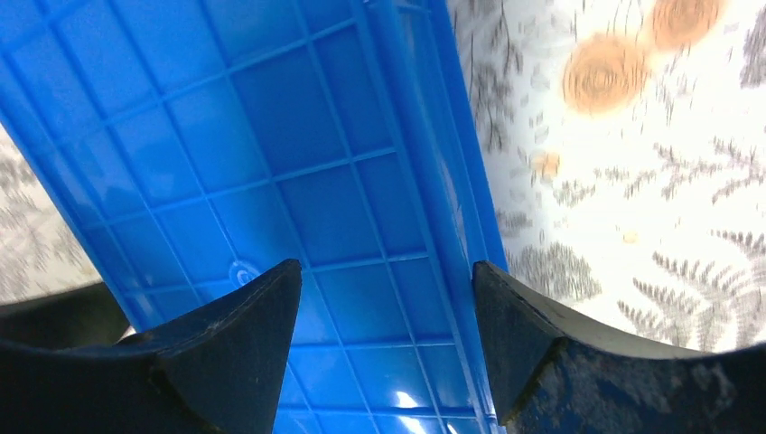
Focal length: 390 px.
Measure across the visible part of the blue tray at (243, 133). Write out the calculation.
True size ≈ 20.7 cm
Edge pixels: (64, 216), (493, 216)
Apparent size = 493 - 64 = 429 px
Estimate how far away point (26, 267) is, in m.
0.328
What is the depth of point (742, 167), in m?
0.204
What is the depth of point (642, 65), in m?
0.193
